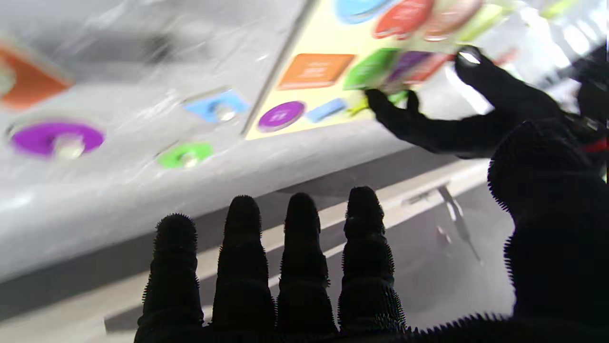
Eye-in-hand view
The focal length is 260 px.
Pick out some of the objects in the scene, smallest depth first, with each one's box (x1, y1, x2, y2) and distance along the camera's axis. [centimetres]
orange puzzle piece: [0, 43, 72, 110], 11.1 cm
purple oval puzzle piece: [11, 122, 104, 157], 14.4 cm
blue puzzle piece: [184, 90, 249, 123], 18.5 cm
orange puzzle piece: [278, 54, 354, 90], 19.5 cm
yellow shape puzzle board: [245, 0, 491, 140], 21.8 cm
green puzzle piece: [157, 142, 213, 169], 22.9 cm
green puzzle piece: [343, 48, 399, 90], 23.2 cm
purple oval puzzle piece: [258, 101, 305, 131], 24.6 cm
blue puzzle piece: [305, 98, 347, 123], 27.9 cm

